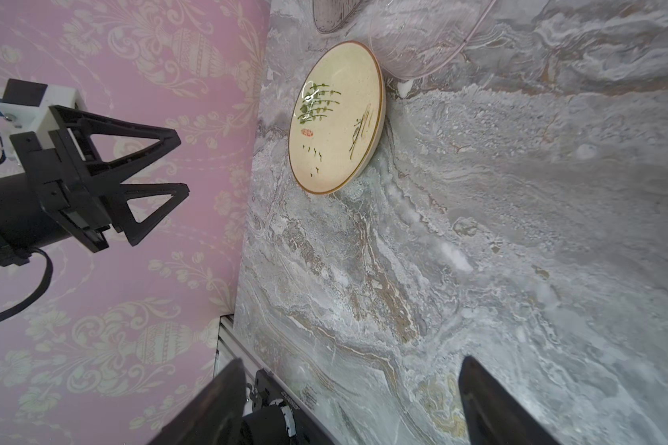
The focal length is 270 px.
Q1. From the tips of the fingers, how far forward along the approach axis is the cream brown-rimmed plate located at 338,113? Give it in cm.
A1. The cream brown-rimmed plate located at 338,113 is 32.5 cm ahead.

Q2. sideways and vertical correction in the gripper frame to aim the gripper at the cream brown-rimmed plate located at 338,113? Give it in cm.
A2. In the gripper's frame, pointing the fingers straight at the cream brown-rimmed plate located at 338,113 calls for a shift of 1.2 cm left and 4.4 cm up.

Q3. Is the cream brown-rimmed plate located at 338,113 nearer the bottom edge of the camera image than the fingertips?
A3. No.

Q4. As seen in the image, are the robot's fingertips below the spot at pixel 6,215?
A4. Yes.

